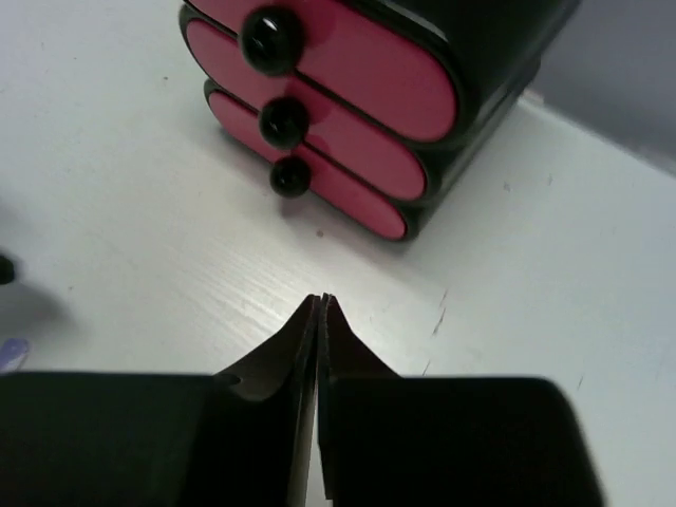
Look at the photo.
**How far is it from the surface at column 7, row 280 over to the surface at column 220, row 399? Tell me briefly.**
25.8 cm

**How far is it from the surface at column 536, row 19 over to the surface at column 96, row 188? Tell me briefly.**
32.1 cm

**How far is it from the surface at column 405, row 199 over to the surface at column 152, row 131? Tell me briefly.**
23.3 cm

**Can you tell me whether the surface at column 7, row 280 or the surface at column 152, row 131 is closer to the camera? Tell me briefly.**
Closer: the surface at column 7, row 280

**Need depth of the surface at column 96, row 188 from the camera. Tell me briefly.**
It's roughly 32.8 cm from the lens.

